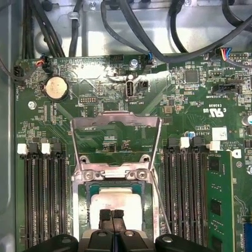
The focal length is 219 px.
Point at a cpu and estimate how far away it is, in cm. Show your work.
Position in the image: (133, 205)
Endpoints: (89, 208), (141, 208)
Apparent span = 141 - 89 = 52 px
True span: about 4.4 cm
Distance = focal length * true span / apparent span = 219 * 4.4 / 52 = 18.5 cm
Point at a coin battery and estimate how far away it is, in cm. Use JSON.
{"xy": [56, 88], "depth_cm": 19.4}
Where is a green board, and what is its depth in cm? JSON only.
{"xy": [189, 110], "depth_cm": 19.5}
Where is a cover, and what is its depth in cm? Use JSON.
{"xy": [115, 117], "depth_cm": 14.0}
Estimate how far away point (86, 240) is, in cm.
11.0
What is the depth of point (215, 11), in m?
0.212
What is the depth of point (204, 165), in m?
0.186
